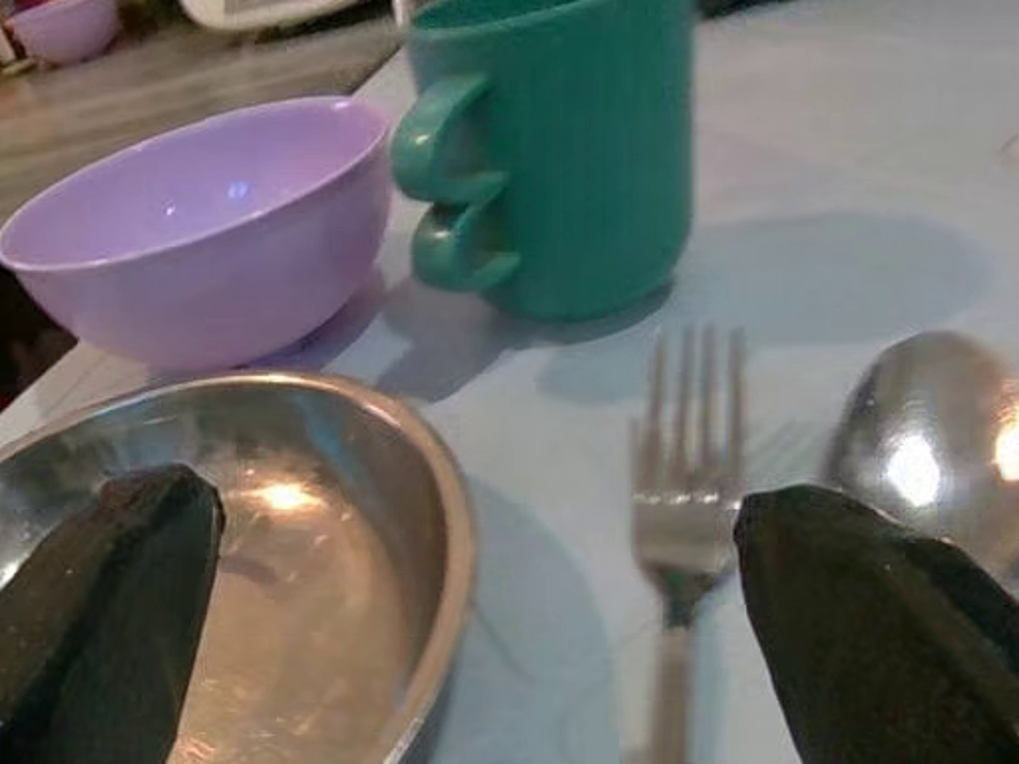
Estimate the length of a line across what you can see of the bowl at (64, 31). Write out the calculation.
Actual size ~ 11.6 cm
Endpoints: (14, 31), (116, 31)
Size in the image = 116 - 14 = 102 px
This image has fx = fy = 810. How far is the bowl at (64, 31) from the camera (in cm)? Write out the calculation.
Depth = focal length * actual size / size in the image = 810 * 11.6 / 102 = 92.1 cm
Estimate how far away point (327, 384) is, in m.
0.199
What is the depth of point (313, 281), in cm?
24.6
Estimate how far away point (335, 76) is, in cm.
59.2
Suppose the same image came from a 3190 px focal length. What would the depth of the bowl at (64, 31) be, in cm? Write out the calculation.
Depth = focal length * actual size / size in the image = 3190 * 11.6 / 102 = 362.8 cm
